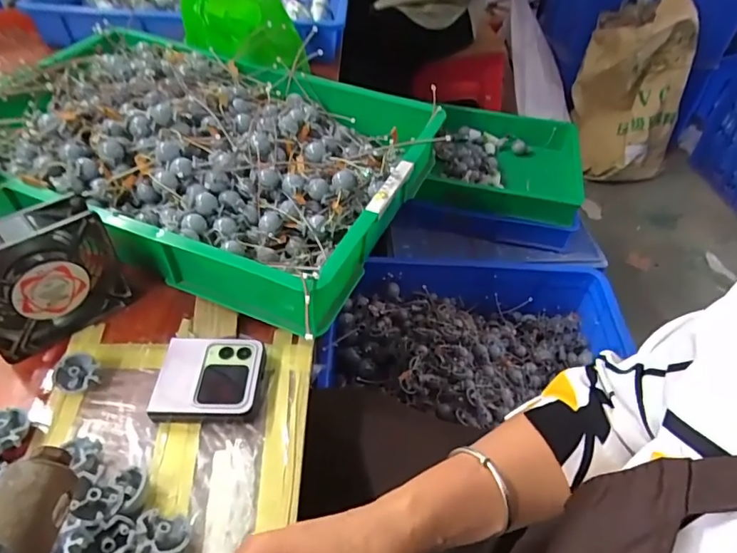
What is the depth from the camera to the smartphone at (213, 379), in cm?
44.2
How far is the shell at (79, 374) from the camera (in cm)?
43.9
